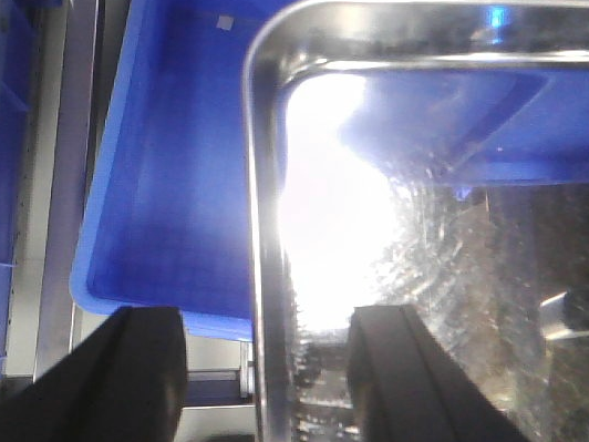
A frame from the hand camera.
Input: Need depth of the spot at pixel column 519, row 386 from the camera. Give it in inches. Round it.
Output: 8 inches.
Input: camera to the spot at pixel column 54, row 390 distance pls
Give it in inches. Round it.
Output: 3 inches.
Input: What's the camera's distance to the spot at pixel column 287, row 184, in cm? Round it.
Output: 19 centimeters.
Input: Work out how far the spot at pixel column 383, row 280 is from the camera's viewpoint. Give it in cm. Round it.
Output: 19 centimeters.
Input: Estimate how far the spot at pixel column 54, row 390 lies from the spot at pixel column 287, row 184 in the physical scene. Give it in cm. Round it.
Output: 12 centimeters.
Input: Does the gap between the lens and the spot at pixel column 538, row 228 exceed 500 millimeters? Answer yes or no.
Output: No.
